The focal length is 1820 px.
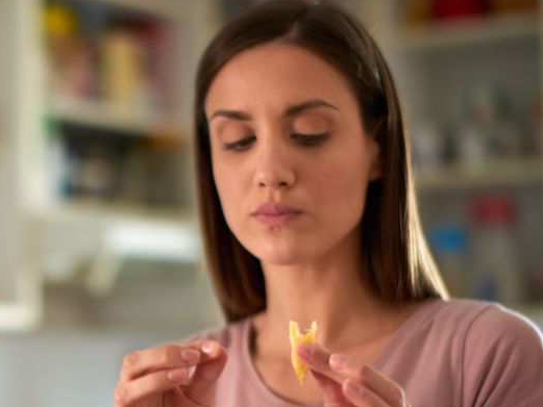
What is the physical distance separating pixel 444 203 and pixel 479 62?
39 cm

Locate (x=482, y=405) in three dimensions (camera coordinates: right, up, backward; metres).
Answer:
(0.19, -0.19, -1.68)

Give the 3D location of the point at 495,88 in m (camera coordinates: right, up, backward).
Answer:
(0.58, 0.30, -4.70)

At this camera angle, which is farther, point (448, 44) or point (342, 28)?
point (448, 44)

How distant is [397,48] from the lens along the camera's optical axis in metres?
4.75

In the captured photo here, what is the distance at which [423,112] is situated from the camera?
4898 mm

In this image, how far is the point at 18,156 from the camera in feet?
12.8

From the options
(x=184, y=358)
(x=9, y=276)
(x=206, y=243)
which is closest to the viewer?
(x=184, y=358)

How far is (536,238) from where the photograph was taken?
4.68 meters

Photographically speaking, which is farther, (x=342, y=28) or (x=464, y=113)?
(x=464, y=113)

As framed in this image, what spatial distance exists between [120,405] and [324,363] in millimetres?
271

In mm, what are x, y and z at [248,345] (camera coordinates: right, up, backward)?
(-25, -153, -1965)

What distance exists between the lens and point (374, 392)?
148cm

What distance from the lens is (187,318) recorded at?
4.63m

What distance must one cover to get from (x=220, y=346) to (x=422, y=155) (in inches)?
120

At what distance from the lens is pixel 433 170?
4.66m

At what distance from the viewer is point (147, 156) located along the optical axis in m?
4.61

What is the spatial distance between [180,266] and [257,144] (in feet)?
9.16

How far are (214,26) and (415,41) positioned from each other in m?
0.53

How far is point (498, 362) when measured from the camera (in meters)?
1.68

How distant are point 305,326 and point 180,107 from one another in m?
2.74

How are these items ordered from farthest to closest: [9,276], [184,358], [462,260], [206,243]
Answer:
[462,260], [9,276], [206,243], [184,358]

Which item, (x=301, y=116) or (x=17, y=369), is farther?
(x=17, y=369)
